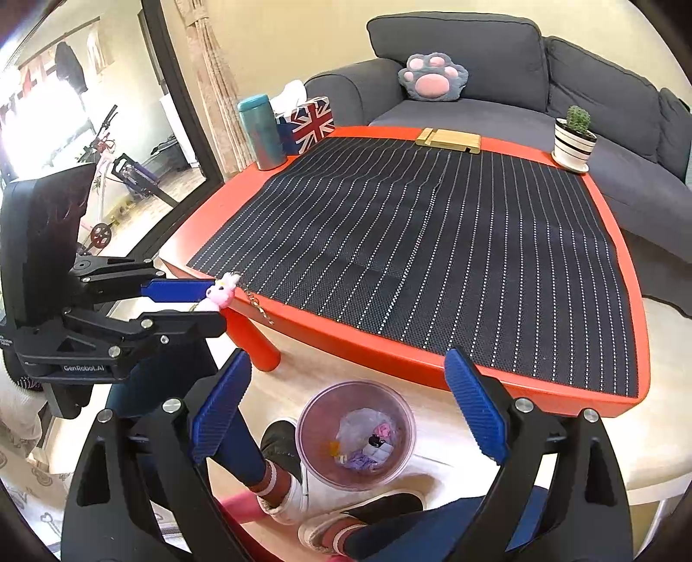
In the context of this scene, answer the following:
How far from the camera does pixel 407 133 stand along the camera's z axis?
517 mm

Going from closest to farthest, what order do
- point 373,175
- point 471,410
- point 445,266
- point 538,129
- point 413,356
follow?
1. point 471,410
2. point 413,356
3. point 445,266
4. point 373,175
5. point 538,129

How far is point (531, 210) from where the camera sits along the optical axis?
0.961 ft

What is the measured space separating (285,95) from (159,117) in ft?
9.079

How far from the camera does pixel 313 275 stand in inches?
11.15

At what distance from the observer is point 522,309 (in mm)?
210

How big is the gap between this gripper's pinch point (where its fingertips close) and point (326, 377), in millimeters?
617

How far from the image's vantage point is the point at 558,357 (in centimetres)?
17.1

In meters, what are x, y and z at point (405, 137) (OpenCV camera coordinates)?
(0.128, -0.305, 0.502)

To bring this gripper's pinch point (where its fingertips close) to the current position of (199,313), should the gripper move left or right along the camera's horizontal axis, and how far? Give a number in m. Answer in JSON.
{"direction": "left", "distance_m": 0.087}

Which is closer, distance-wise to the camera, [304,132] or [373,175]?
[373,175]

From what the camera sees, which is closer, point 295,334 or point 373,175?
point 295,334

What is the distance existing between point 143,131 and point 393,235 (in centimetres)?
315.1

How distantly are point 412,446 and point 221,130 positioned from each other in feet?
5.422

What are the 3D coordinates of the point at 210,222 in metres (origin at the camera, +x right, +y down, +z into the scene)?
(-0.234, -0.100, 0.412)

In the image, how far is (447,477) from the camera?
46.5cm

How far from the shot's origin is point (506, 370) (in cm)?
17.9

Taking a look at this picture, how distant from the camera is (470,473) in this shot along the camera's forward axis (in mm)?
456

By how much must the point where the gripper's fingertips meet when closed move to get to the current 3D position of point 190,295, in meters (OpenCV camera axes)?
(-0.111, -0.025, 0.037)

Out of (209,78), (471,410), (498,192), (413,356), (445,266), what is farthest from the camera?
(209,78)

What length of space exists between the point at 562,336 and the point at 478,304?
0.093m

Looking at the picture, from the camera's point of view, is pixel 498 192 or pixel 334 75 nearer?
pixel 498 192

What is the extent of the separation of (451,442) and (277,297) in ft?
1.830

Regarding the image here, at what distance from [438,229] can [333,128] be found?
0.465 m

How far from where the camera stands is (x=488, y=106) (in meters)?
0.771

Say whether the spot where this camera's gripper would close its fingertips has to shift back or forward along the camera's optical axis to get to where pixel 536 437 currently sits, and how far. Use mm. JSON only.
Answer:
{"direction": "back", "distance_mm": 76}

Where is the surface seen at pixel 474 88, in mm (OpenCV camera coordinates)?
(544, -809, 810)
